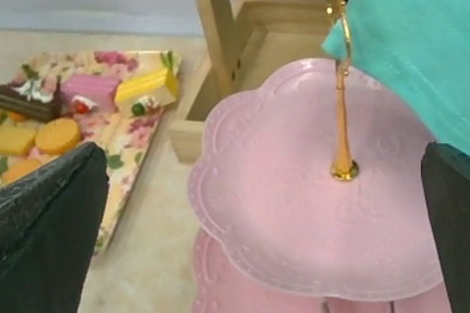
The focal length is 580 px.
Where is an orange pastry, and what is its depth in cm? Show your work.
Position in the image: (57, 135)
Endpoints: (36, 136), (80, 136)
Span in pixels = 80 - 36 = 44 px
Real span ≈ 5.0 cm
Distance from the camera = focal length × real span / span in pixels = 580 × 5.0 / 44 = 65.9 cm
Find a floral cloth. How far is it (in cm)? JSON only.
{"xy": [116, 130], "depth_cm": 63.8}
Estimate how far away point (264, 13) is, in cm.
70.7
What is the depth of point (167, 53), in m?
0.71
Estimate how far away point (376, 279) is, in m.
0.24
